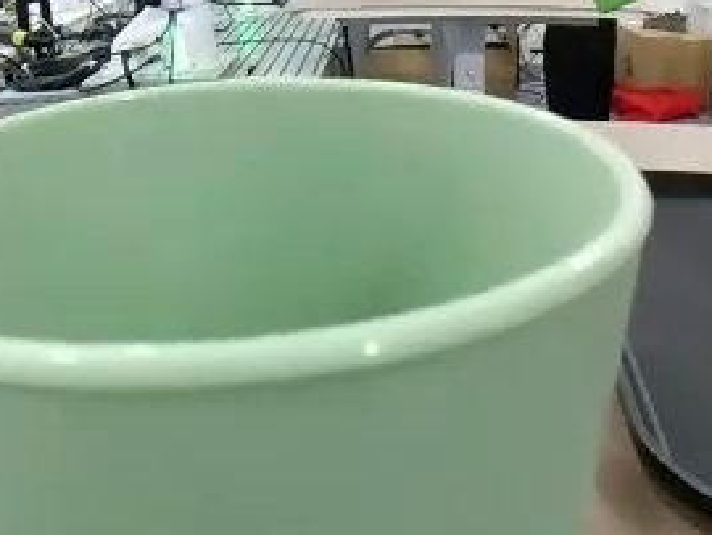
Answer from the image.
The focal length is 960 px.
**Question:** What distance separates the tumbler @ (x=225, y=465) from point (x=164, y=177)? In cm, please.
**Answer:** 6.9

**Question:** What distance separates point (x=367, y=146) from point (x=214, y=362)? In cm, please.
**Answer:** 6.9

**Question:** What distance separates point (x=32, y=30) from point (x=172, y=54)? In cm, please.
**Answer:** 52.9

